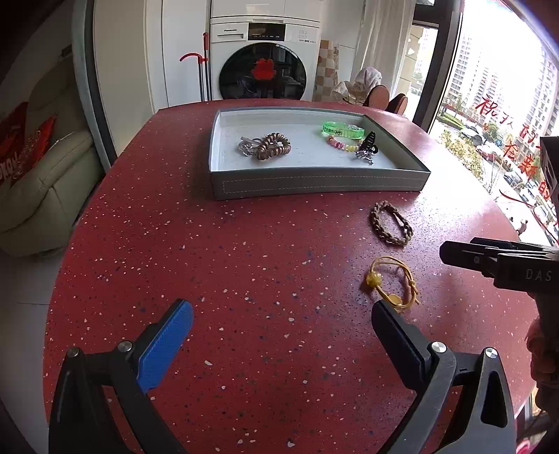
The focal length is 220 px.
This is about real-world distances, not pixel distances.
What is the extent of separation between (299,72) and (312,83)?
0.126m

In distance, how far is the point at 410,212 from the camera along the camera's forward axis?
0.236m

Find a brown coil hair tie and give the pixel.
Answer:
(273, 145)

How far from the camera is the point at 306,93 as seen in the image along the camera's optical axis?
43.05 inches

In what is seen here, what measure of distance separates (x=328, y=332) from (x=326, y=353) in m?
0.016

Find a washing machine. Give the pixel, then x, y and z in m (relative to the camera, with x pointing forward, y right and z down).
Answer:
[264, 59], at (0.863, -0.095, -0.966)

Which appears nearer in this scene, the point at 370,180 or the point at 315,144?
the point at 370,180

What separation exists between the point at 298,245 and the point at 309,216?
40mm

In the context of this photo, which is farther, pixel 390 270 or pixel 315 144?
pixel 315 144

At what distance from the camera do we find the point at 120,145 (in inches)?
30.76

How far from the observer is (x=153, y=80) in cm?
65.2

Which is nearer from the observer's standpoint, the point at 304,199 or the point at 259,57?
the point at 304,199

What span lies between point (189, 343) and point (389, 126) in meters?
0.592

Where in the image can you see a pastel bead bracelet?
(341, 144)

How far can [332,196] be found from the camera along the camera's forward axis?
23.9cm

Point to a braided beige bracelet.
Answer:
(391, 224)

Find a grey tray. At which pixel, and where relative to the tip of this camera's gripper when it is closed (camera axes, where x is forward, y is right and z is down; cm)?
(314,182), offset (9.4, 3.6, -9.6)

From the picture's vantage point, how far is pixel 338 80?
1.103m

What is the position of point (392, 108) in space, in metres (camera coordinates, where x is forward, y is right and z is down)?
(0.802, 0.535, -0.629)

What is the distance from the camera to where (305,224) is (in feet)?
0.682

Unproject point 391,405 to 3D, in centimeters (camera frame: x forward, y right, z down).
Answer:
(10.6, 8.0, 12.1)

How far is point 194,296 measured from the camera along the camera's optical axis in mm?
153
